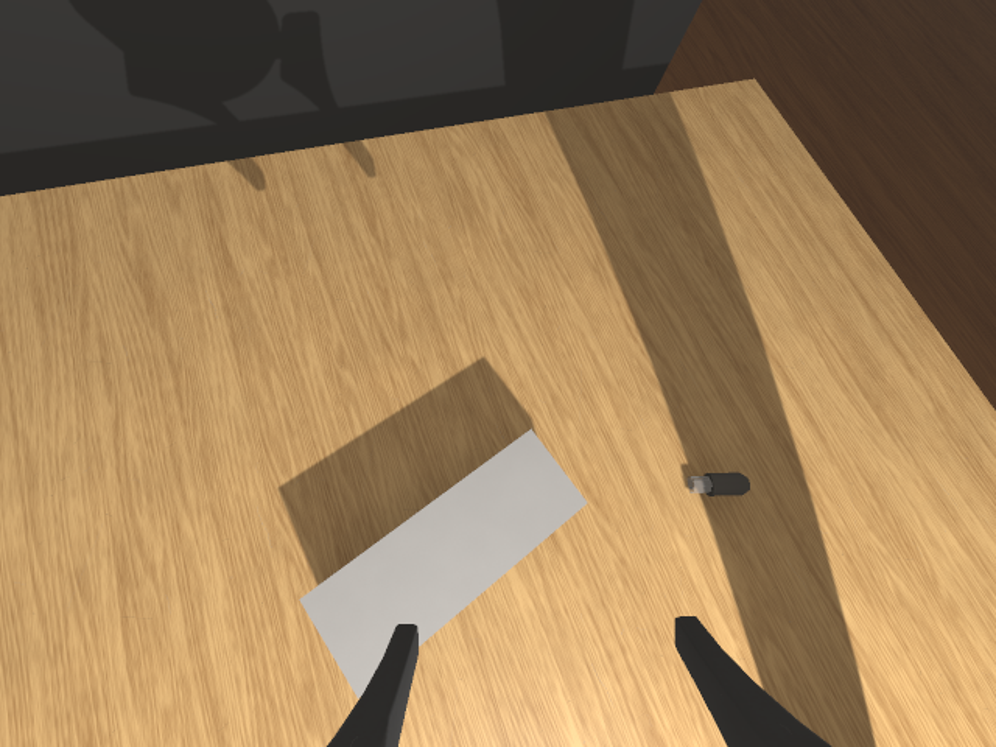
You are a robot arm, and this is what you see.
Determine the left-right offset of the plug at pixel (719, 484) from the fingertips. Tell me briefly. Answer: Best guess: 15.8 cm right.
Determine the left-right offset of the block at pixel (442, 556) from the fingertips. Tell me briefly. Answer: Best guess: 4.2 cm left.
Determine the left-right offset of the point at (651, 610) from the fingertips. Tell me briefly. Answer: Best guess: 9.7 cm right.
